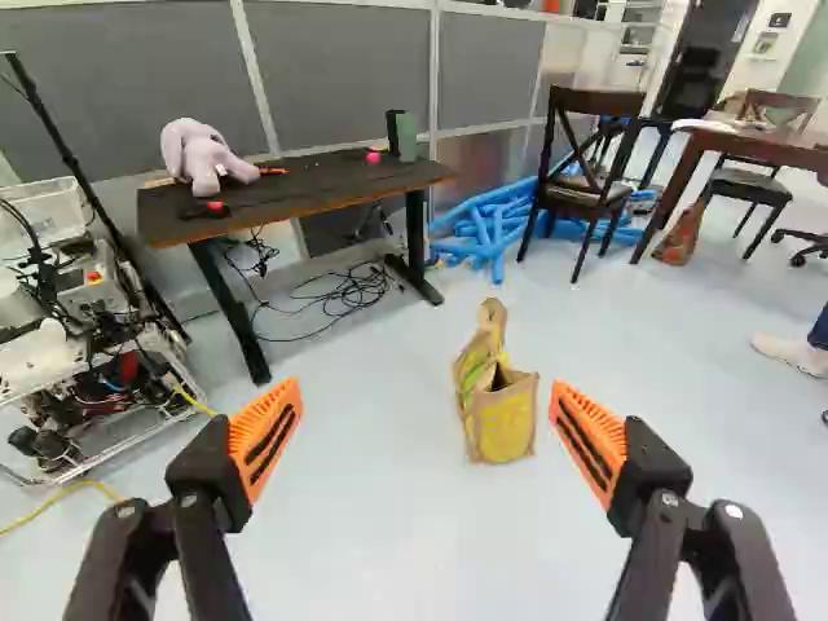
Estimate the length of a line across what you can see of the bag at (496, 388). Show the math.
Physical size ≈ 54.7 cm
Opposite edges: (483, 303), (508, 461)
Apparent size = sqrt((508 - 483)^2 + (461 - 303)^2) = 160 px
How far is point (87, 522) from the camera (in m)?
0.843
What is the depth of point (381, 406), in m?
1.168
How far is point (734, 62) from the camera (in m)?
4.971
